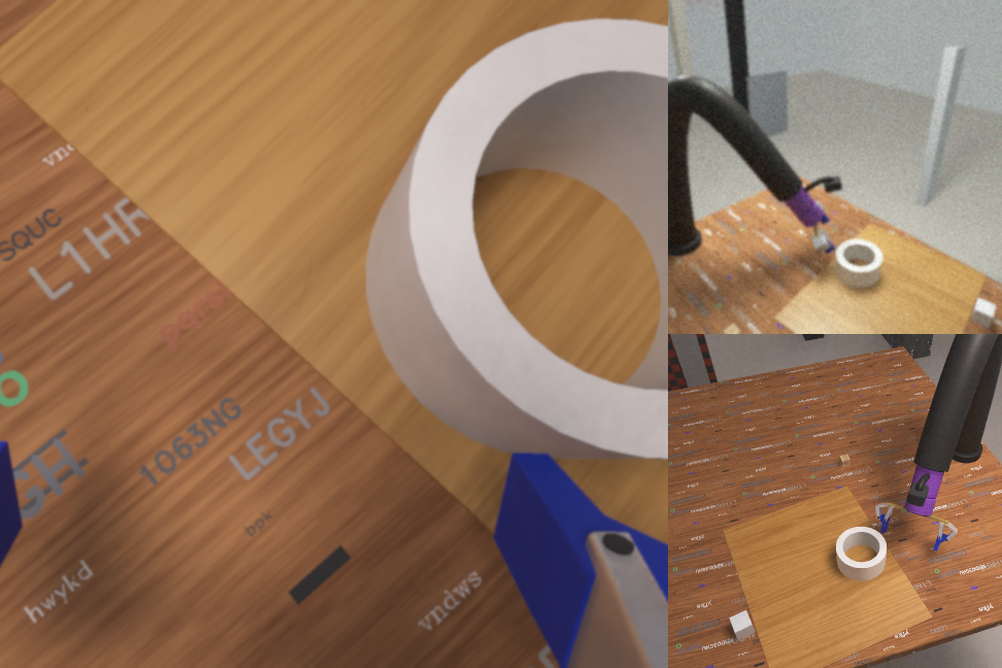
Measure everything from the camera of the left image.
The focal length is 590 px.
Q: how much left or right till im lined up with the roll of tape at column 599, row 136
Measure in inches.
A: right 3.7
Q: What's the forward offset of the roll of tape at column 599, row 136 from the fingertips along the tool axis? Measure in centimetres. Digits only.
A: 7.1
